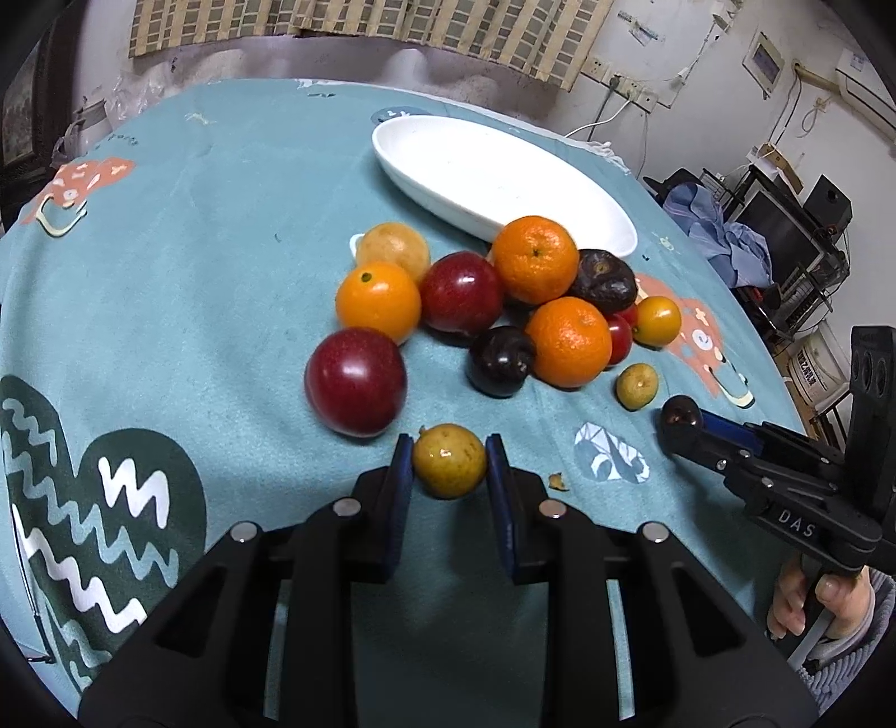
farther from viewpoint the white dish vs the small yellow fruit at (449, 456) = The white dish.
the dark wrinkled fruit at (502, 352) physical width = 2.8 centimetres.
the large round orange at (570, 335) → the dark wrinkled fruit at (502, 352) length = 3.5 centimetres.
